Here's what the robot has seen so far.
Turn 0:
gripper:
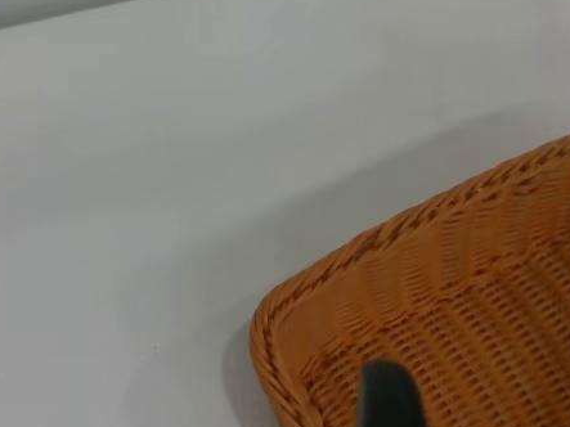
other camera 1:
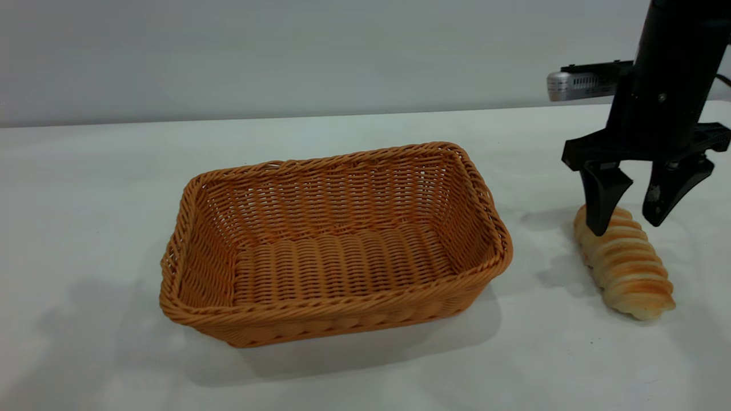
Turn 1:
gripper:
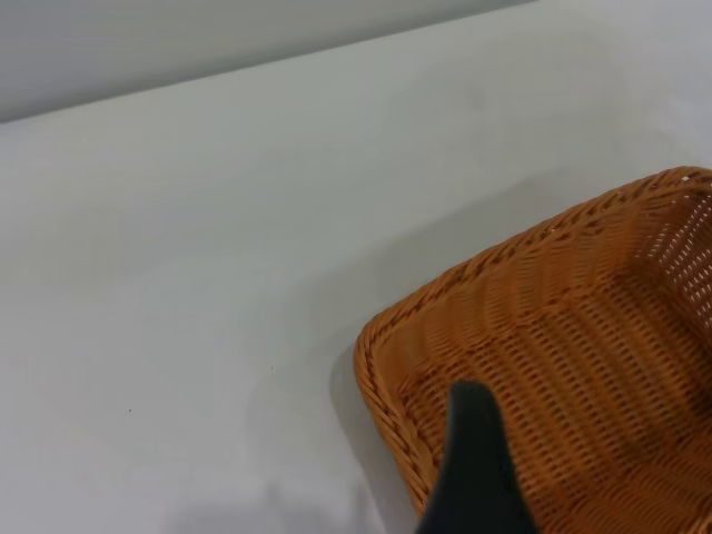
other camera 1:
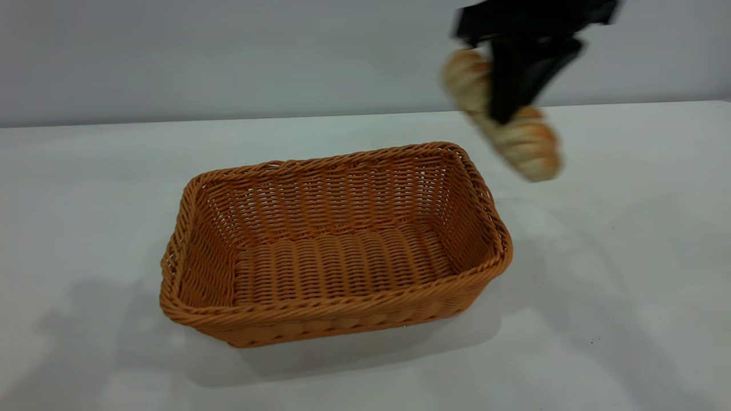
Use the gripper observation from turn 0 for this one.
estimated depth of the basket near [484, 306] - 51.5 cm
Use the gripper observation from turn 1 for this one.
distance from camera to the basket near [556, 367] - 50.0 cm
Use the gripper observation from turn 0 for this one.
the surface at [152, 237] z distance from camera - 51.7 cm
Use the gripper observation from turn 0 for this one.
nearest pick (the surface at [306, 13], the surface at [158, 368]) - the surface at [158, 368]
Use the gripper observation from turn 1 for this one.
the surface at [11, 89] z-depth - 53.8 cm
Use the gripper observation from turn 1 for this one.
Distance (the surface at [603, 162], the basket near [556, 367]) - 20.2 cm
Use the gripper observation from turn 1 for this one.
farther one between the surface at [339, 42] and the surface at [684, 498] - the surface at [339, 42]
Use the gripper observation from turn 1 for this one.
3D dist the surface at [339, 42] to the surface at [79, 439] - 40.4 cm
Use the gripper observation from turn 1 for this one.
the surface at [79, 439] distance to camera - 45.8 cm
